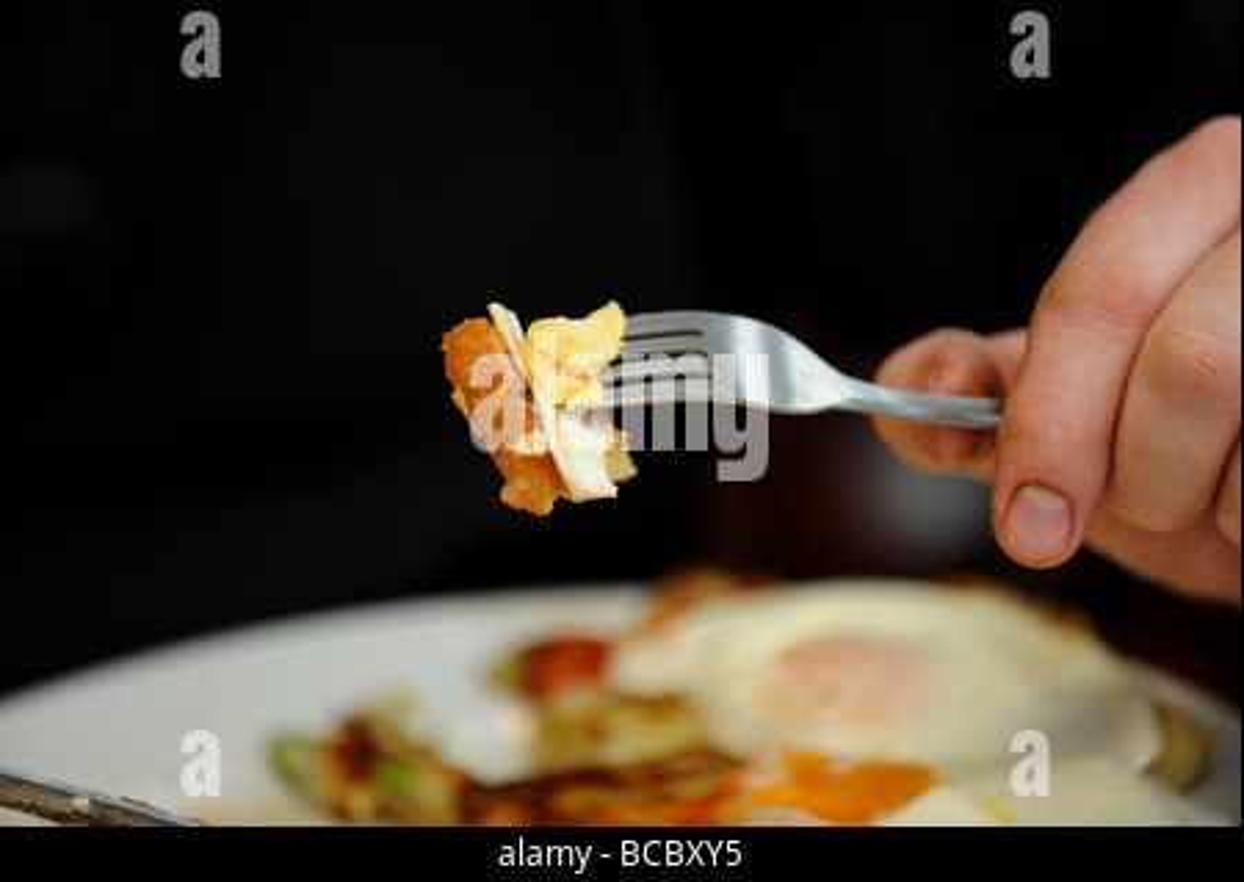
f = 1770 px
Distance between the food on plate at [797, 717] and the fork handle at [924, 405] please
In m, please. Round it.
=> 0.13 m
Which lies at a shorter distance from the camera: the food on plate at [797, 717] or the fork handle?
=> the fork handle
